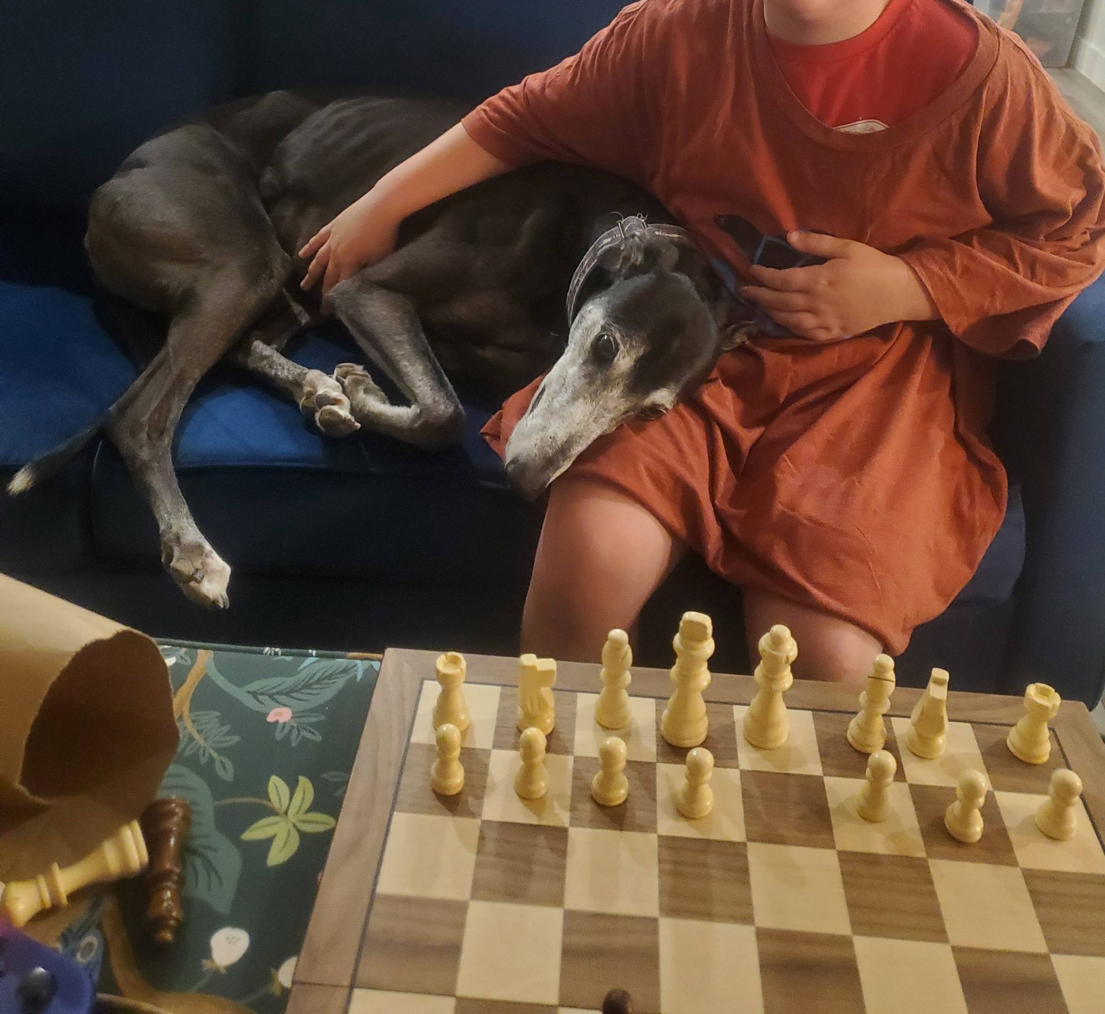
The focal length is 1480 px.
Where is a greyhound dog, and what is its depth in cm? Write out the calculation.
Position in the image: (395, 307)
Edge pixels: (97, 279), (727, 301)
Span in the image = √((727 - 97)² + (301 - 279)²) = 630 px
Physical span ≈ 57.6 cm
Distance from the camera = focal length × physical span / span in the image = 1480 × 57.6 / 630 = 135.3 cm
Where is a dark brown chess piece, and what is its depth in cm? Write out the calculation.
Position in the image: (164, 865)
Edge pixels: (161, 945), (167, 796)
Span in the image = √((167 - 161)² + (945 - 796)²) = 149 px
Physical span ≈ 8.4 cm
Distance from the camera = focal length × physical span / span in the image = 1480 × 8.4 / 149 = 83.4 cm
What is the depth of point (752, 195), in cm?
112.8
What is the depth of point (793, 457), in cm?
108.6
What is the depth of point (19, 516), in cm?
117.4
